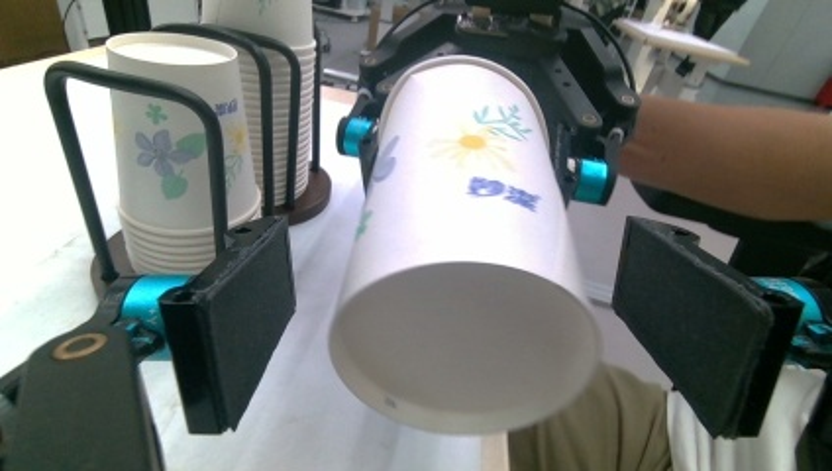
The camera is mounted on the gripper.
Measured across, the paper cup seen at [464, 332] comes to 4.9 cm.
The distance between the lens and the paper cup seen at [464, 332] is 8.3 cm.
